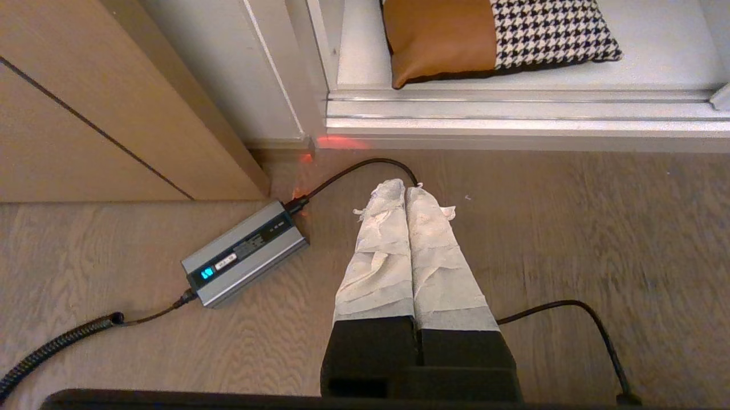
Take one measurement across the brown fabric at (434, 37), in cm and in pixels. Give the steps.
Actual size ≈ 19.0 cm
Edges: (389, 44), (494, 30)
Apparent size = sqrt((494 - 389)^2 + (44 - 30)^2) = 106 px
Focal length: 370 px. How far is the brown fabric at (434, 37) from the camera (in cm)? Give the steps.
Depth = focal length * actual size / apparent size = 370 * 19.0 / 106 = 66.3 cm
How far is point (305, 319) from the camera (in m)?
0.684
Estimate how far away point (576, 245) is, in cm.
69.9
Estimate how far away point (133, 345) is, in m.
0.693
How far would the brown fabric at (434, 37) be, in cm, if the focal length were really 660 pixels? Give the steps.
Depth = focal length * actual size / apparent size = 660 * 19.0 / 106 = 118.3 cm
